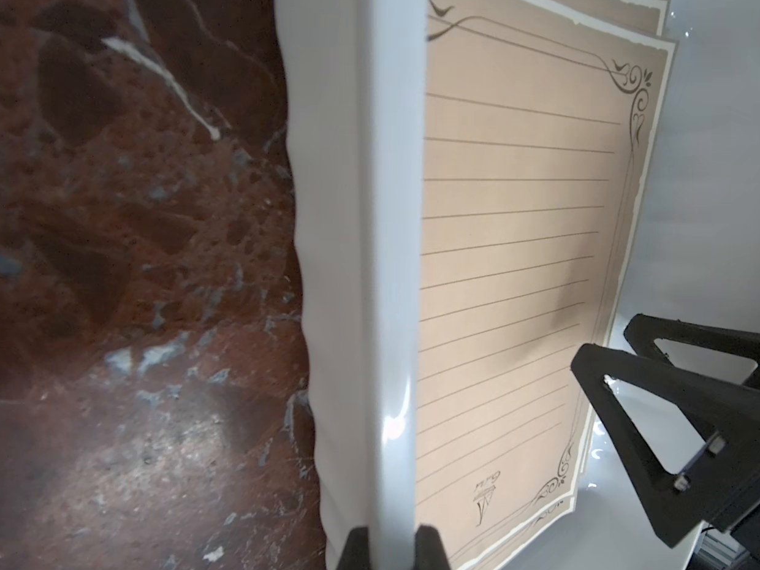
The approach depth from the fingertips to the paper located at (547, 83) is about 11.7 cm.
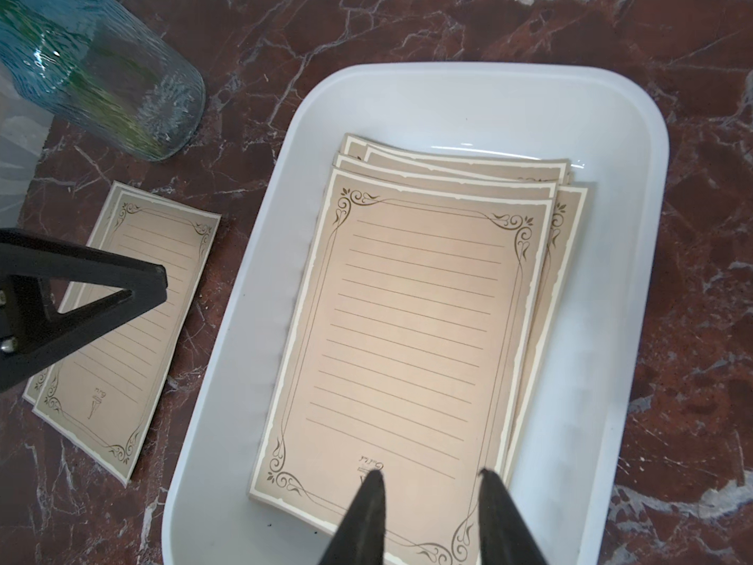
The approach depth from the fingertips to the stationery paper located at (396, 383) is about 14.8 cm.
